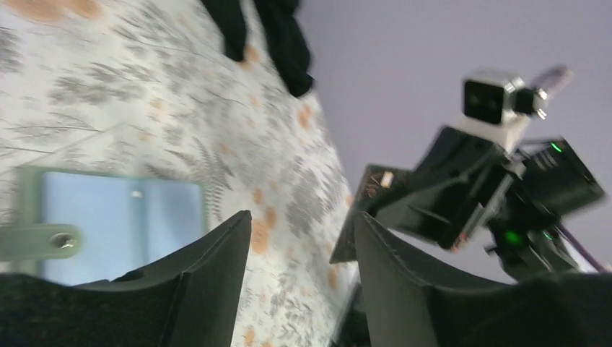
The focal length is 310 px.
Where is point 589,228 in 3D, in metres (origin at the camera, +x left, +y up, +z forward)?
(-0.560, -0.103, 0.610)

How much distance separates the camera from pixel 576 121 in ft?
1.909

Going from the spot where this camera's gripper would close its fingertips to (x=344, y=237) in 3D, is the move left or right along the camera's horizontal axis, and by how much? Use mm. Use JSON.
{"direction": "right", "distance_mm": 30}

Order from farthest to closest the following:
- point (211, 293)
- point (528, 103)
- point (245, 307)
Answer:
point (245, 307) > point (528, 103) > point (211, 293)

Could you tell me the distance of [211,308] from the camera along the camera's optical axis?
3.46 inches

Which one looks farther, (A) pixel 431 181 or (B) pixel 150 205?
(B) pixel 150 205

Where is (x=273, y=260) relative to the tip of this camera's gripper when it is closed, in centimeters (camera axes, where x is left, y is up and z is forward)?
(4.4, -9.5, 27.4)

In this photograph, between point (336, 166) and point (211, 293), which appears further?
point (336, 166)

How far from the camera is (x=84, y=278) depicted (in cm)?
22.2

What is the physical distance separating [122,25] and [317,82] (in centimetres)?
48.1

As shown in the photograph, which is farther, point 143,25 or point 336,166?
point 336,166

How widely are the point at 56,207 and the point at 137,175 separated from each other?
2.74 inches

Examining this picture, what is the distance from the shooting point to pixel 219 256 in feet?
0.310

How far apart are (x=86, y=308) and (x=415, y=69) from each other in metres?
0.703

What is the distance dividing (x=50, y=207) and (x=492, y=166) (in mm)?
336

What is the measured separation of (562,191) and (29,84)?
0.450m

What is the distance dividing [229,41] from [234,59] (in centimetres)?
2.5

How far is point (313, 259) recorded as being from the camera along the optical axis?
1.702 feet

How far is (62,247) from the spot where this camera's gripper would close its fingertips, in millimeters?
156

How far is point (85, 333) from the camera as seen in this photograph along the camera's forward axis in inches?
1.70

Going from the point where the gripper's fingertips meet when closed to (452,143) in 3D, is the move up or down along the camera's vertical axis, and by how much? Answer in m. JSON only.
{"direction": "up", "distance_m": 0.048}

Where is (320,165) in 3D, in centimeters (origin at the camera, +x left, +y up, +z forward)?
(-2.5, 2.2, 62.3)

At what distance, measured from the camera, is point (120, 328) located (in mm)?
51

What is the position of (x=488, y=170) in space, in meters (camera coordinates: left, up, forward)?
(-0.151, 0.005, 0.257)

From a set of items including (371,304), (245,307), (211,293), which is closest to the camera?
(211,293)

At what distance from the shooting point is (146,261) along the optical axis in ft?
0.863

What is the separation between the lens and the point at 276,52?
21.30 inches
